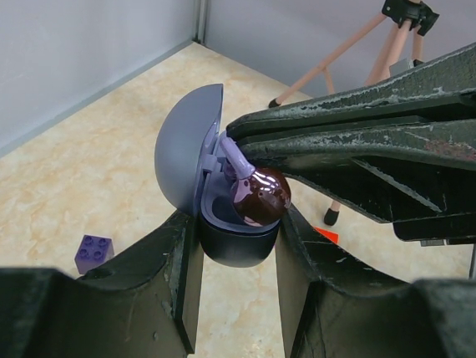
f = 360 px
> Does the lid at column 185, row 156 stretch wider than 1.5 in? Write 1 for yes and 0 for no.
0
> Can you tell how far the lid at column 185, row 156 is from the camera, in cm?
10.8 cm.
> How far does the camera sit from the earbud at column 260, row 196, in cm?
10.3 cm.
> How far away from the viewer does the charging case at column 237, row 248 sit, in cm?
11.2 cm.
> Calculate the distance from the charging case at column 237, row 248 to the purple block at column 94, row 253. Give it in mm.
337 mm.
